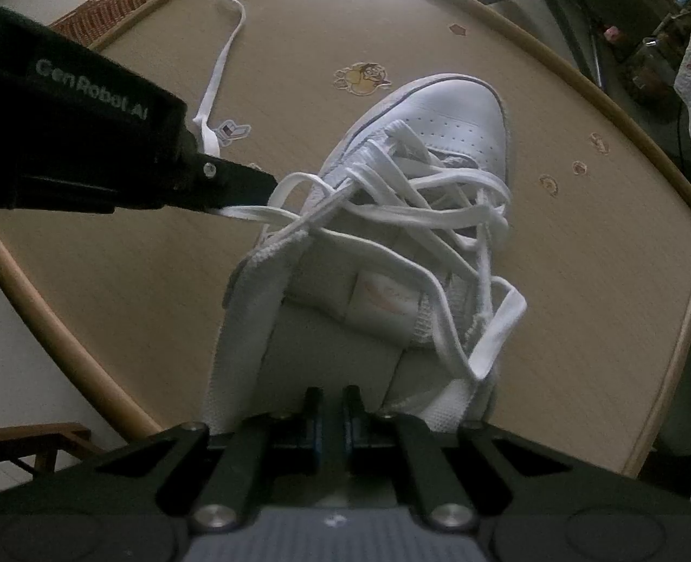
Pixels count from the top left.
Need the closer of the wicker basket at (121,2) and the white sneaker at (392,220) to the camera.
the white sneaker
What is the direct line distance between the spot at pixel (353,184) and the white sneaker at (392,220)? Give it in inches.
0.7 in
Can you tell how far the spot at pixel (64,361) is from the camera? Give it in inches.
6.6 in
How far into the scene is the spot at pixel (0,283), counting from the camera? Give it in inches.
6.8 in
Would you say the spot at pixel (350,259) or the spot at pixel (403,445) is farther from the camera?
the spot at pixel (350,259)
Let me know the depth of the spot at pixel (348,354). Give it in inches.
4.8 in
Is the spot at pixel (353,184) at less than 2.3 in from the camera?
nope
